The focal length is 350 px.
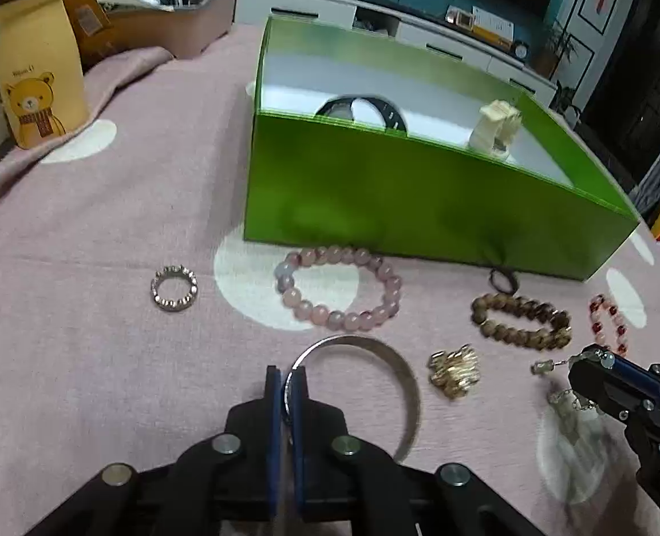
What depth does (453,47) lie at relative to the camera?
160.8 centimetres

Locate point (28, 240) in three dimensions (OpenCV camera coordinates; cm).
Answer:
(-16.2, -1.8, 13.9)

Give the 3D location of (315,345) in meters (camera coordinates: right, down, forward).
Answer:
(-0.006, 0.033, 0.149)

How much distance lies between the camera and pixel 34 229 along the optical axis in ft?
0.473

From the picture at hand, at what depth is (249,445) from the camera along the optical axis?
7.6cm

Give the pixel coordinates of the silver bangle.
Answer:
[401, 373]

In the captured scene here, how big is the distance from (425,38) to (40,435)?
81.92 inches

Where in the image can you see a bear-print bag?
[40, 72]

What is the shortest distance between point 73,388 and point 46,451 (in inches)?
1.17

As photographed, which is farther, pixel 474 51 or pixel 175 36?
pixel 474 51

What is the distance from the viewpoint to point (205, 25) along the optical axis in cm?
32.0

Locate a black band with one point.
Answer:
(364, 110)

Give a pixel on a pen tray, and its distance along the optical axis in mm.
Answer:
(181, 21), 283 mm

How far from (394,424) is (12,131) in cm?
32.5

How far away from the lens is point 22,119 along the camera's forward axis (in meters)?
0.165

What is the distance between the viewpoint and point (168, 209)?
17.6 centimetres

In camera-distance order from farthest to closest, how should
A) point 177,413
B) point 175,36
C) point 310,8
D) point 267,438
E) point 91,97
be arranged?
point 310,8 → point 175,36 → point 91,97 → point 177,413 → point 267,438

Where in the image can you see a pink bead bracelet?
(341, 318)

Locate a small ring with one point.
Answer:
(173, 290)

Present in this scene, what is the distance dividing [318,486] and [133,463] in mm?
79

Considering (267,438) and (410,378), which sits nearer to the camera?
(267,438)

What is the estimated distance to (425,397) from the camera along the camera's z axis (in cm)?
14.7

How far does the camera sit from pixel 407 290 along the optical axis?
0.183 m
